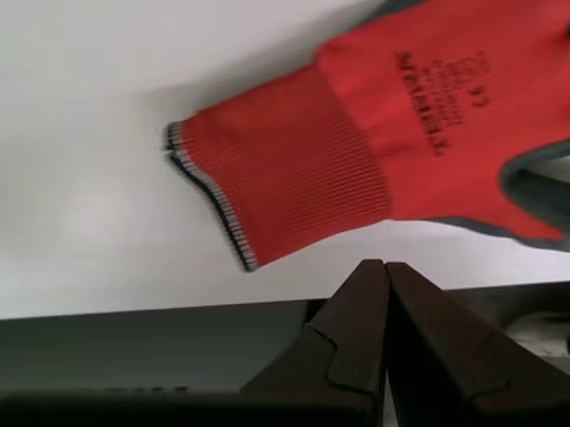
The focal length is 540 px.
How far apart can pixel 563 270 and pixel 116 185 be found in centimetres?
23.8

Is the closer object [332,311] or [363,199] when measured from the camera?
[332,311]

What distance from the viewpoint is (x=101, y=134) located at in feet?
0.897

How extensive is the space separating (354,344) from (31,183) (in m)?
0.268

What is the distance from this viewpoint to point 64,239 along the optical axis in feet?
1.016

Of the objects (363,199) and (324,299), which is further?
(324,299)

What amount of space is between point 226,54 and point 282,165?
58mm

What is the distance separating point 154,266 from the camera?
310 millimetres

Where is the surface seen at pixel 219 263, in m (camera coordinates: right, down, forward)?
(-0.035, 0.027, 0.302)

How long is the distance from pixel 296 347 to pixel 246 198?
0.180 meters

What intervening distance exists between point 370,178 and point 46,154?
16.8 cm

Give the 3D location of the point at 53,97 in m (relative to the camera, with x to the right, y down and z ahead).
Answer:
(-0.112, -0.057, 0.268)

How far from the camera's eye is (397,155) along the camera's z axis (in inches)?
8.92

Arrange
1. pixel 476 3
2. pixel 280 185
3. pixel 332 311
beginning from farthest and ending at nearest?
pixel 280 185 → pixel 476 3 → pixel 332 311

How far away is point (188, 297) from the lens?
0.318 meters

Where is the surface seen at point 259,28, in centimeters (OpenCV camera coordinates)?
(-1.1, -8.2, 23.5)

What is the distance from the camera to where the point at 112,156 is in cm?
27.9

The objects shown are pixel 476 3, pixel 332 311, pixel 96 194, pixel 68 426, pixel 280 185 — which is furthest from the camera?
pixel 96 194

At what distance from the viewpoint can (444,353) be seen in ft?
0.217

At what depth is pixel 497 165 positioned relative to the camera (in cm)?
22.1

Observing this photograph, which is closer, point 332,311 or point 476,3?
point 332,311

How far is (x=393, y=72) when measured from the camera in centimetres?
21.2

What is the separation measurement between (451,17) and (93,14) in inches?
6.20
